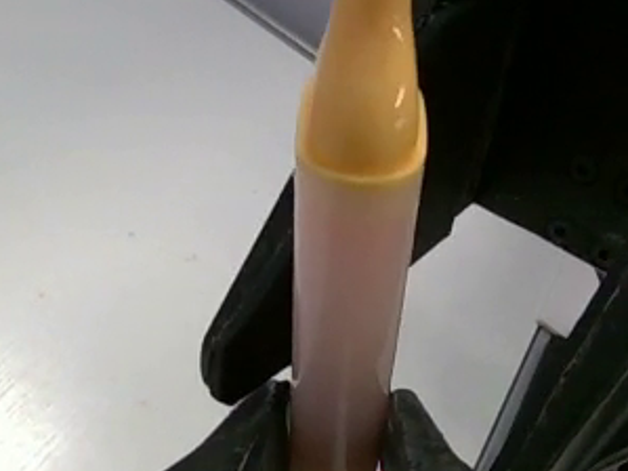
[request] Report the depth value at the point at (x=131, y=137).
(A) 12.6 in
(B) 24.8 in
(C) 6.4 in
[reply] B
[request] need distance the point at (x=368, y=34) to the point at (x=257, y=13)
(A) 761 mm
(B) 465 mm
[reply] A
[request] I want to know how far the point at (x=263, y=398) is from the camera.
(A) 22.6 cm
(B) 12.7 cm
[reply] B
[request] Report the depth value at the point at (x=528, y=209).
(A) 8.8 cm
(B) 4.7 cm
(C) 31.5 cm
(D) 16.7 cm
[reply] D
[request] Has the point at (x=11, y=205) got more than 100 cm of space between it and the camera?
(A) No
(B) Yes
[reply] A
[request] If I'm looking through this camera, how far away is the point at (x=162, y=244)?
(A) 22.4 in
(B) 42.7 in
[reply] A
